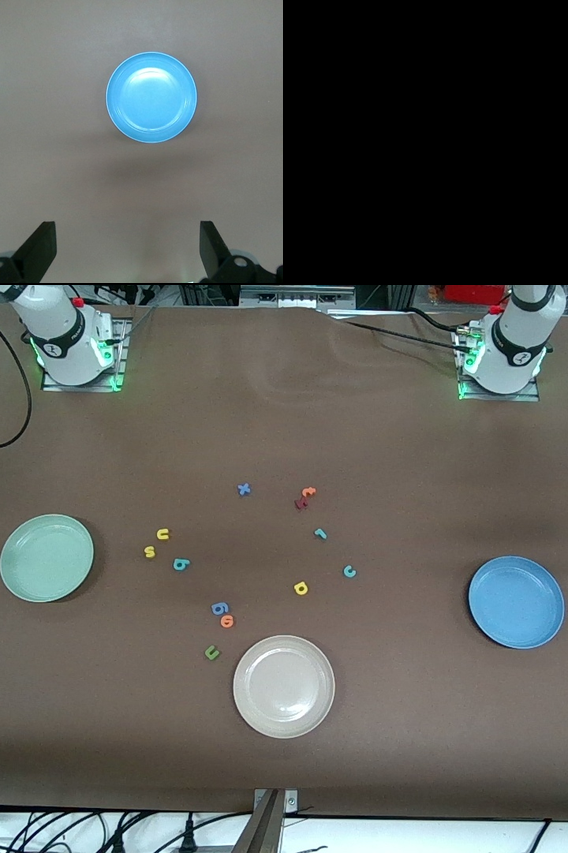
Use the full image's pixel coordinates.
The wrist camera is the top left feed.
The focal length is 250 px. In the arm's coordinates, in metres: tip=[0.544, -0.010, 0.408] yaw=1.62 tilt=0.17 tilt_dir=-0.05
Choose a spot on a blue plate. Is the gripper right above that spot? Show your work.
Blue plate: at (151, 97)
Going straight down, the gripper lands at: (142, 115)
Gap right in the image: about 0.020 m
Gap up in the image: about 0.041 m
Image right, in the arm's axes = (cos(yaw), sin(yaw)) = (cos(1.62), sin(1.62)) = (-0.049, 0.999)
Image up, in the arm's axes = (-sin(yaw), cos(yaw)) = (-0.999, -0.049)
Move = gap right * image right + gap up * image up = 0.020 * (-0.049, 0.999) + 0.041 * (-0.999, -0.049) = (-0.042, 0.018) m
New position = tip + move = (0.544, -0.010) + (-0.042, 0.018) = (0.502, 0.008) m
Length of the move = sqrt((-0.042)^2 + 0.018^2) = 0.046 m
Lined up (within 0.02 m)? 0.046 >= 0.02, so no
